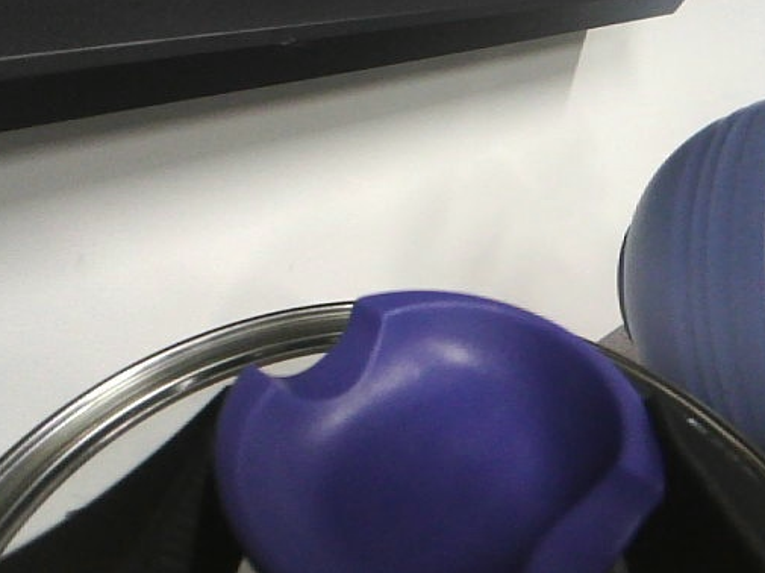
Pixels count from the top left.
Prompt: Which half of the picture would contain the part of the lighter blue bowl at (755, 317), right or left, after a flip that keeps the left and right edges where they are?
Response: Right

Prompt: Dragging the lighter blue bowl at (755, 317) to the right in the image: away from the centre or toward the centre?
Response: Away from the centre

